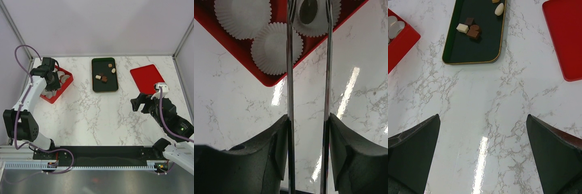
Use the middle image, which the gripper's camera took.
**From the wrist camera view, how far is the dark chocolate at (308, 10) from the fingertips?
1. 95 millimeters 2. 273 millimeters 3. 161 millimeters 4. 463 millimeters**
3. 161 millimeters

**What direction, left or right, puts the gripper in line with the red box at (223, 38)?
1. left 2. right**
1. left

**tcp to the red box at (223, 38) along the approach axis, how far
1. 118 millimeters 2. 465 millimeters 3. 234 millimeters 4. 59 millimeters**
1. 118 millimeters

